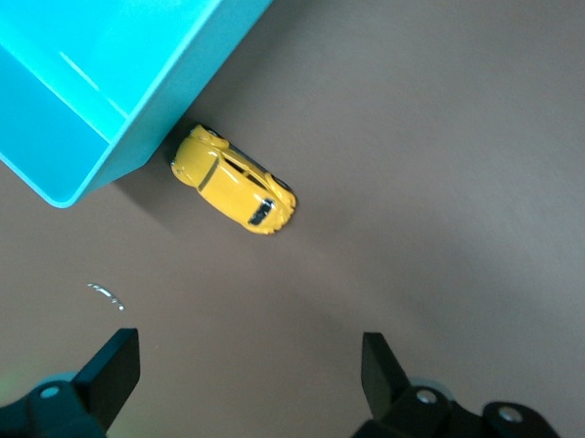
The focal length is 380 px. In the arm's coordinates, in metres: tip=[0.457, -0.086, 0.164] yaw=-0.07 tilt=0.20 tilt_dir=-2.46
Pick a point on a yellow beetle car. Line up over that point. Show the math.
Yellow beetle car: at (234, 183)
Where the gripper would land: (292, 236)
Gap right in the picture ≈ -0.043 m
Gap up in the picture ≈ 0.052 m
Picture right, in the arm's axes = (cos(yaw), sin(yaw)) = (cos(-0.07), sin(-0.07)) = (0.998, -0.070)
Picture up, in the arm's axes = (-sin(yaw), cos(yaw)) = (0.070, 0.998)
Move = gap right × picture right + gap up × picture up = -0.043 × (0.998, -0.070) + 0.052 × (0.070, 0.998) = (-0.039, 0.055) m
Target = tip + move = (0.457, -0.086) + (-0.039, 0.055) = (0.418, -0.031) m
Distance to move = √((-0.039)² + 0.055²) = 0.067 m
Lined up to begin with (within 0.02 m)? 0.067 ≥ 0.02, so no
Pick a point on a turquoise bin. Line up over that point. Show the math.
Turquoise bin: at (83, 64)
Where the gripper would land: (292, 236)
Gap right in the picture ≈ -0.177 m
Gap up in the picture ≈ 0.149 m
Picture right, in the arm's axes = (cos(yaw), sin(yaw)) = (cos(-0.07), sin(-0.07)) = (0.998, -0.070)
Picture up, in the arm's axes = (-sin(yaw), cos(yaw)) = (0.070, 0.998)
Move = gap right × picture right + gap up × picture up = -0.177 × (0.998, -0.070) + 0.149 × (0.070, 0.998) = (-0.166, 0.161) m
Target = tip + move = (0.457, -0.086) + (-0.166, 0.161) = (0.291, 0.075) m
Distance to move = √((-0.166)² + 0.161²) = 0.231 m
Lined up to begin with (within 0.02 m)? 0.231 ≥ 0.02, so no
